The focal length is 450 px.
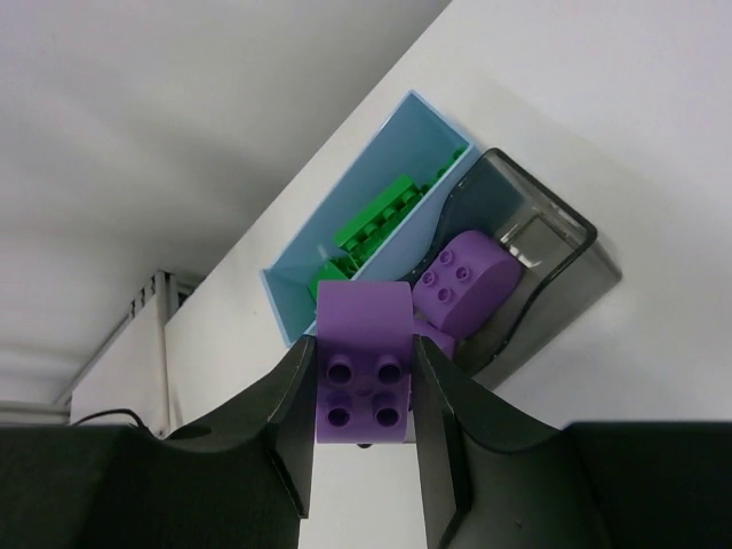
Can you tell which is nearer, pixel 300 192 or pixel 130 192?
pixel 300 192

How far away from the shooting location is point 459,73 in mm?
362

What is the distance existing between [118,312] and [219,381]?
13.29 inches

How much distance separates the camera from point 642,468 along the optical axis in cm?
3.2

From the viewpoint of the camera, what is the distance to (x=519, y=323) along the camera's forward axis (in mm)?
215

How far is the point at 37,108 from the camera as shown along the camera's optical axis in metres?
0.446

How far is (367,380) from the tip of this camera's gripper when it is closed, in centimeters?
1.2

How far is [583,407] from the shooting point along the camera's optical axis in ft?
0.763

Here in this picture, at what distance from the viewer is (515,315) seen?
0.889 ft

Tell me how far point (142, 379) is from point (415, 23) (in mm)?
536

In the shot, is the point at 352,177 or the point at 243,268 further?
the point at 243,268

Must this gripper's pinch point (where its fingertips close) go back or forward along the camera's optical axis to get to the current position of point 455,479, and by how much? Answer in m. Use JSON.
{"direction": "back", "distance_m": 0.086}

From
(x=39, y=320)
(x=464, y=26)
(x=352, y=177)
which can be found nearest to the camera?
(x=352, y=177)

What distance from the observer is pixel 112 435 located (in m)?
0.033

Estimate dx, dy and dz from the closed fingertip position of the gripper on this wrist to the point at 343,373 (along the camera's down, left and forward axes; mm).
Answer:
(9, 7, 1)

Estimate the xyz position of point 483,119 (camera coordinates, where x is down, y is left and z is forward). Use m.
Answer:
(-0.119, -0.081, 0.333)

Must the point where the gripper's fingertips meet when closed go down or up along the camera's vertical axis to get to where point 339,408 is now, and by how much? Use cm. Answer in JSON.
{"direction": "down", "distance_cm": 2.4}

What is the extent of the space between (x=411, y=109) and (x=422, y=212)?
8.0 centimetres

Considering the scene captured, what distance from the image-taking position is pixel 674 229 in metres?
0.228

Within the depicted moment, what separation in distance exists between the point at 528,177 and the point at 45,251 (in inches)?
24.22

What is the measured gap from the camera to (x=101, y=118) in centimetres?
47.1

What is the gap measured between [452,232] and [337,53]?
327 millimetres

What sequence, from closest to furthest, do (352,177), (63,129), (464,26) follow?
1. (352,177)
2. (464,26)
3. (63,129)

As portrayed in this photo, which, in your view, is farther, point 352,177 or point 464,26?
point 464,26

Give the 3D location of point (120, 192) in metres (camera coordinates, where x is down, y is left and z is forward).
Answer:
(-0.107, 0.309, 0.543)

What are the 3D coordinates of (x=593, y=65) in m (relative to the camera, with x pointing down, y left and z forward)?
(-0.137, -0.140, 0.285)

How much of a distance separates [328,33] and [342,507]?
454 mm
